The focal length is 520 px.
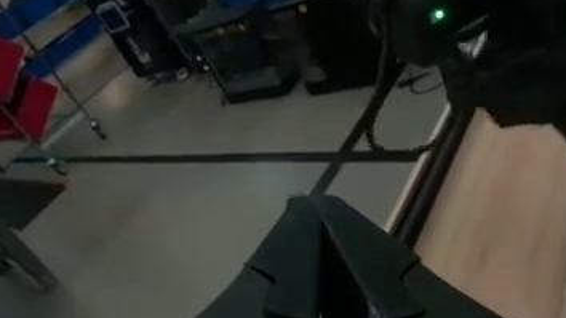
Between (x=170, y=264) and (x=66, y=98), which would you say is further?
(x=66, y=98)

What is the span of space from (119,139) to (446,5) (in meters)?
3.61

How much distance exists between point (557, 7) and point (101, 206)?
2905 millimetres

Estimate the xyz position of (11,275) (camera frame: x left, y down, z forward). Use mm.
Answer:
(1482, 637, 2785)

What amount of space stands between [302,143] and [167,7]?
189.2 cm

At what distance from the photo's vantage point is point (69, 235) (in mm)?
2861

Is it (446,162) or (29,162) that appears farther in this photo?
(29,162)

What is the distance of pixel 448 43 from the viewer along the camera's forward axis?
1.115ft

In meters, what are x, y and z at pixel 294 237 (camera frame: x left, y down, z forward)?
(-0.002, 0.013, 0.084)

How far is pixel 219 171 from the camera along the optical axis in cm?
265.6

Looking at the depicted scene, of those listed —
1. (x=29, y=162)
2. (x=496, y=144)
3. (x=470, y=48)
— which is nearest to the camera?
(x=470, y=48)

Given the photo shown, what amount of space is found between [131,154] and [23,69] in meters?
1.06

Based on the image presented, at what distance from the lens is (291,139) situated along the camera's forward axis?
2.57 metres

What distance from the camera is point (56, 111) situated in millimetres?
4354

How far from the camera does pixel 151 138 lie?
3.45 m

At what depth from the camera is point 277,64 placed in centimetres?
296.0

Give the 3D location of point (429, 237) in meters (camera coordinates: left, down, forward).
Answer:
(-0.137, 0.073, 0.499)

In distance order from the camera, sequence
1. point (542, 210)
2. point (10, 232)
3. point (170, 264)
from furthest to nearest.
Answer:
point (10, 232) > point (170, 264) > point (542, 210)

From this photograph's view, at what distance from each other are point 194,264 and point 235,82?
137.6cm

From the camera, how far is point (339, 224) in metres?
0.09

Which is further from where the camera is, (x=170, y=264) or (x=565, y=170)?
(x=170, y=264)

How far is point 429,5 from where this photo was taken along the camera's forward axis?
0.33 m

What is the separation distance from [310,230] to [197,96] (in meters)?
3.64
